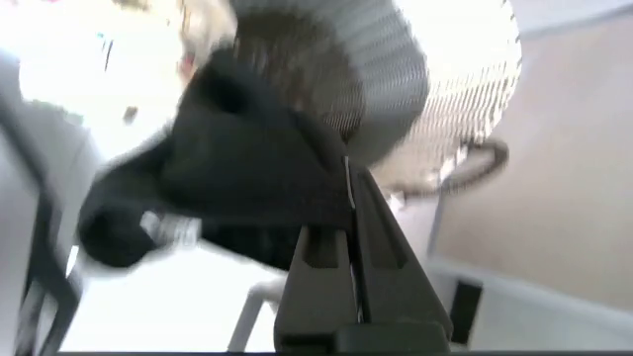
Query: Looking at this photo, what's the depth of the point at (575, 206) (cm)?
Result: 80.9 centimeters
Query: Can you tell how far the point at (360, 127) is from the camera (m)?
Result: 0.685 meters
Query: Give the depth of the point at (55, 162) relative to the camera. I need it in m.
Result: 0.548 meters
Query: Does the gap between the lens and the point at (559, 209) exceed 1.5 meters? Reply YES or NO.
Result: NO
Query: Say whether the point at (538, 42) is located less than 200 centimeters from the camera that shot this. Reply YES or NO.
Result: YES
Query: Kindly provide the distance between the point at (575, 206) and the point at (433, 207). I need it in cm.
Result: 38.0 centimeters
